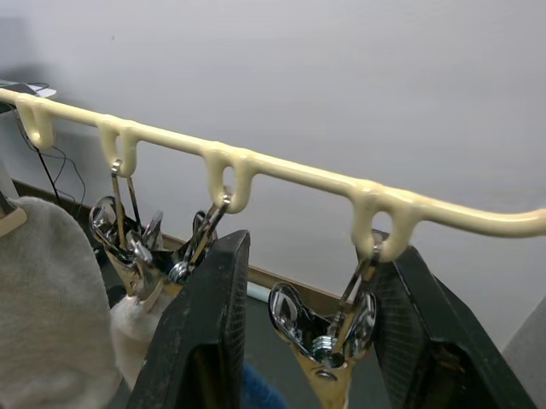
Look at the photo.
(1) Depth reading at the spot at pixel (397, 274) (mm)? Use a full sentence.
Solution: The scene depth at the spot at pixel (397, 274) is 72 millimeters.
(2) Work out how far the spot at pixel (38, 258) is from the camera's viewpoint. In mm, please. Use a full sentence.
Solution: From the viewpoint of this photo, the spot at pixel (38, 258) is 143 millimeters away.
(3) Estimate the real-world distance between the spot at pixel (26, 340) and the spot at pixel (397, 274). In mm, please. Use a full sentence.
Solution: From the spot at pixel (26, 340) to the spot at pixel (397, 274) it is 158 millimeters.
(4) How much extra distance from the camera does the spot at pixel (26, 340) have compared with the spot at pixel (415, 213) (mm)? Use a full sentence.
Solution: With the spot at pixel (415, 213) set to zero depth, the spot at pixel (26, 340) sits at 72 millimeters.
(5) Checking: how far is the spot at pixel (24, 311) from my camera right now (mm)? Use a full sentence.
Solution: Judging by eye, the spot at pixel (24, 311) is 141 millimeters from the camera.
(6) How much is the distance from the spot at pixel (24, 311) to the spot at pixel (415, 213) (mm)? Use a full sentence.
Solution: Measured point to point, the spot at pixel (24, 311) and the spot at pixel (415, 213) are 160 millimeters apart.
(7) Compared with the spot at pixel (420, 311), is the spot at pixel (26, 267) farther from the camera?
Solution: yep
